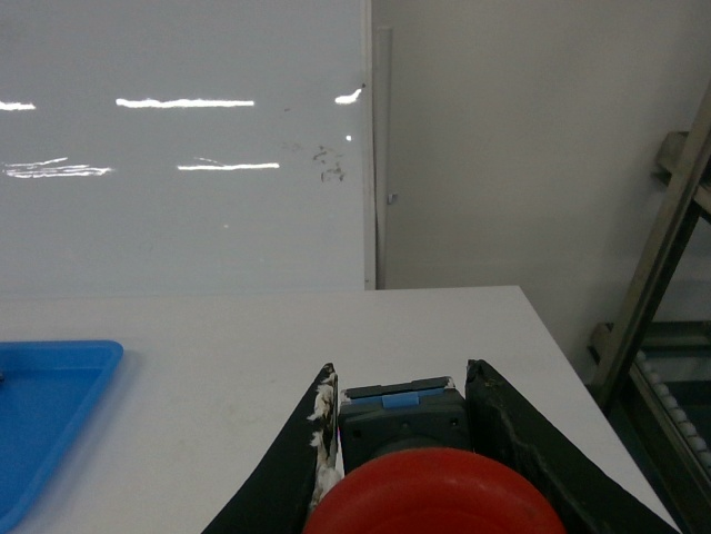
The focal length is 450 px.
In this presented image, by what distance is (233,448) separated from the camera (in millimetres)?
500

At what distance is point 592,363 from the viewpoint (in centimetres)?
137.3

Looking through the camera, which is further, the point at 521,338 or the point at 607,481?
the point at 521,338

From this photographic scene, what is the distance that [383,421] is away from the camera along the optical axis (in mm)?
90

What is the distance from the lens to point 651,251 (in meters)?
0.979

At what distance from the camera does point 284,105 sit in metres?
0.706

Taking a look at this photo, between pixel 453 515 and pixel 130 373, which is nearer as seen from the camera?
pixel 453 515

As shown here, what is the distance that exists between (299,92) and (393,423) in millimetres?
701

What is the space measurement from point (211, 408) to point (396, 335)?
0.273m

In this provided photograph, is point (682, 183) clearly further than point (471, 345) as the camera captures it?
Yes

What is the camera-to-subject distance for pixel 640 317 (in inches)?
40.92

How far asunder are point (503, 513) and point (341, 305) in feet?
2.144

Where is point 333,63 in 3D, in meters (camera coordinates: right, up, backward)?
(-0.051, 0.335, -0.697)

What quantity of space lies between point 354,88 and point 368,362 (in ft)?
1.396

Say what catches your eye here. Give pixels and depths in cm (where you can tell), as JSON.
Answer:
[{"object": "red button", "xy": [433, 494], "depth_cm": 6.1}, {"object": "bright blue tray", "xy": [50, 413]}]

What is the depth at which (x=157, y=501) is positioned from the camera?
0.446 metres

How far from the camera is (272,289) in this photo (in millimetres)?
774

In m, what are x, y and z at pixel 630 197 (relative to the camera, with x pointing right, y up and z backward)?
(0.641, 0.199, -1.089)
